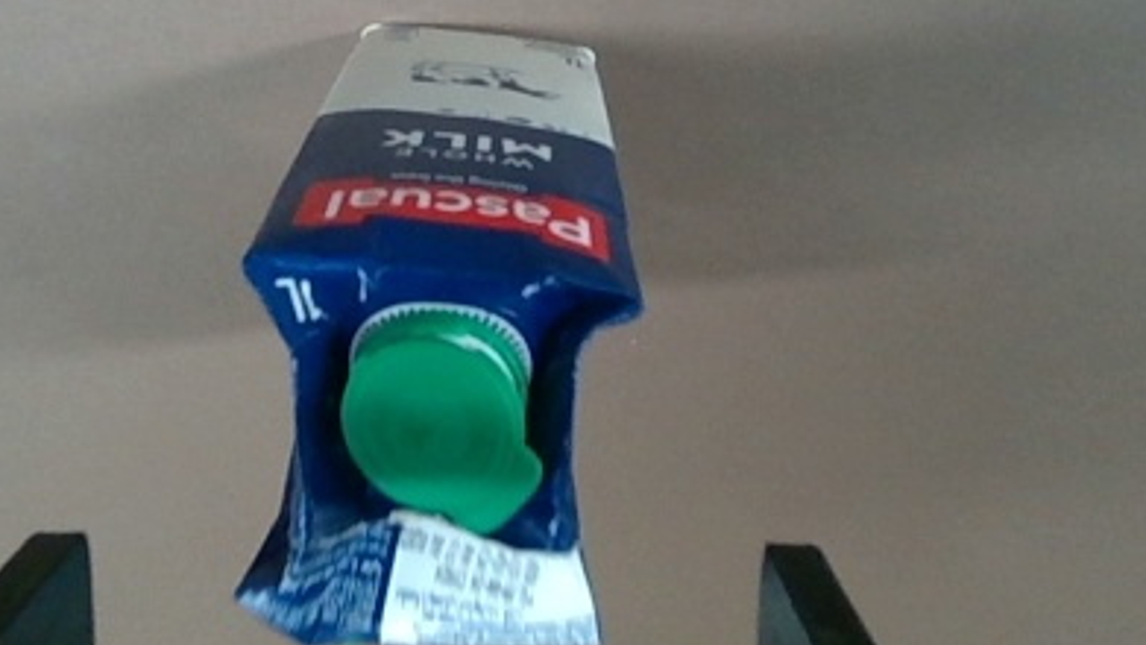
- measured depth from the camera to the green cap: 179 mm
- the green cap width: 29 mm
